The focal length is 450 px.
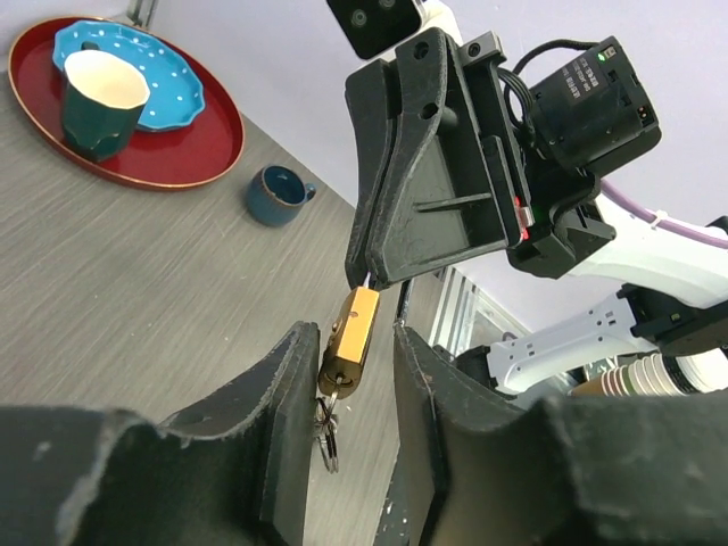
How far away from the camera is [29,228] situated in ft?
1.587

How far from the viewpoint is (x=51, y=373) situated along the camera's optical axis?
0.434m

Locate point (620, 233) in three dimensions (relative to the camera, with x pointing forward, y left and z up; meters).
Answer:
(0.341, -0.197, 0.032)

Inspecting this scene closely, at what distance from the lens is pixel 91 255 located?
51.1 centimetres

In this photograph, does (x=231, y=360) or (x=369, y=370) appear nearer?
(x=231, y=360)

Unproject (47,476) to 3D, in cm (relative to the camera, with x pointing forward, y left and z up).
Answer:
(3.1, 2.2, -1.4)

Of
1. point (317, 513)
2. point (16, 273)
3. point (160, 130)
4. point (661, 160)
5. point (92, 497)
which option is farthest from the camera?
point (661, 160)

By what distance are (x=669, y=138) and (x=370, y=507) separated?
0.670m

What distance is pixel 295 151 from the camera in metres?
0.857

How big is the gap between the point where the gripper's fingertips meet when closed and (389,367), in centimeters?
57.0

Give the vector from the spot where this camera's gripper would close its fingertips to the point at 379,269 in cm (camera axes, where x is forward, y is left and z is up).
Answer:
(0.2, -0.8, 2.0)

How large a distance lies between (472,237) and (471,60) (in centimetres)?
7.9

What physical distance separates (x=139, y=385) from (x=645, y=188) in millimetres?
773

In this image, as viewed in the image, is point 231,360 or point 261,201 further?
point 261,201

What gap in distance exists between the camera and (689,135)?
25.08 inches

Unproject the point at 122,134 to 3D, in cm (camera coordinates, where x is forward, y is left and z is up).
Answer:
(53.5, 29.4, 17.0)

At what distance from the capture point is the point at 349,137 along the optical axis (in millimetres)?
803

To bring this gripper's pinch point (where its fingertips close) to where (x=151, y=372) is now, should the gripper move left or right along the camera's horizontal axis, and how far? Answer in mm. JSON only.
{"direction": "left", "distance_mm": 232}

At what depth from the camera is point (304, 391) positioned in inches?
3.92

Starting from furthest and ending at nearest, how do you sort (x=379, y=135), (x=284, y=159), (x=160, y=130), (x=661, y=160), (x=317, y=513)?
(x=284, y=159) → (x=661, y=160) → (x=160, y=130) → (x=317, y=513) → (x=379, y=135)

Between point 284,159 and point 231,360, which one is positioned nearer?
point 231,360

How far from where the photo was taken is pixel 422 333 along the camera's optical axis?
788mm

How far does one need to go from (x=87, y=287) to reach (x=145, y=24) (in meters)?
0.533

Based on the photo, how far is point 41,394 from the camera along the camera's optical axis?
421mm

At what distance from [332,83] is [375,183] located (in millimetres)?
643

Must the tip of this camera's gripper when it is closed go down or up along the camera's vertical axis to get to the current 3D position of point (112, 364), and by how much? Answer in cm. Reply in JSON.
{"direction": "down", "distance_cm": 7.6}

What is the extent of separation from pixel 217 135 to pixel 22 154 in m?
0.269
